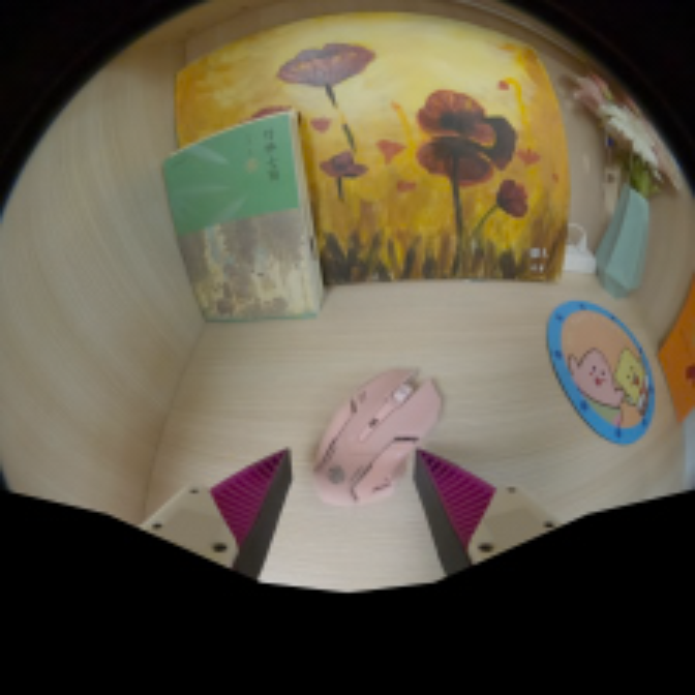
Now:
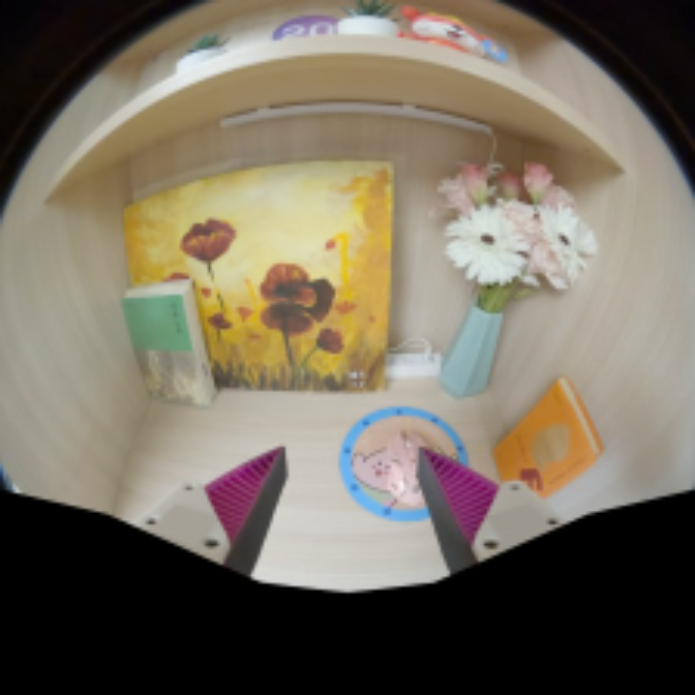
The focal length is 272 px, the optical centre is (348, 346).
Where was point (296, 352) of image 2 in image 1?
[467, 212]
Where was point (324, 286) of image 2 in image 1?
[503, 126]
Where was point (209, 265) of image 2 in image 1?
[330, 89]
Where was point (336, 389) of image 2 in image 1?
[510, 275]
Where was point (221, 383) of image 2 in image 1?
[335, 276]
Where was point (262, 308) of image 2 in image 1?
[420, 143]
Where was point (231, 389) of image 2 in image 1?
[351, 285]
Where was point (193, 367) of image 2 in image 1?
[296, 239]
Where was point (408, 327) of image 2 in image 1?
hidden
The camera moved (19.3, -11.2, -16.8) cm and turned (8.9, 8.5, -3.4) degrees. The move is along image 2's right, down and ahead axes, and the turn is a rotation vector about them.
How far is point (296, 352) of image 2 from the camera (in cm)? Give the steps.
In image 1: (467, 212)
Lens distortion: too large to triangulate
Depth by eye ≈ 46.5 cm
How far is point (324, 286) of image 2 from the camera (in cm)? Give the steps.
In image 1: (503, 126)
Lens distortion: too large to triangulate
Depth by eye ≈ 40.8 cm
